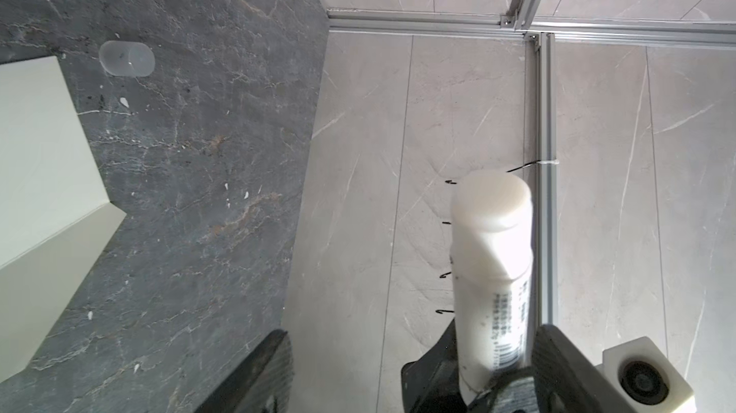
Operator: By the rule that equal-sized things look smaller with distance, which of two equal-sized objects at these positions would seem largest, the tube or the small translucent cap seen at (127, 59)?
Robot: the tube
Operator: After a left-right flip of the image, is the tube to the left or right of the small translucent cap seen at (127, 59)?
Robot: left
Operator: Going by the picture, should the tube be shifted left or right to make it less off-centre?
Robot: left
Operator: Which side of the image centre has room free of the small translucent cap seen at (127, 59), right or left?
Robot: right
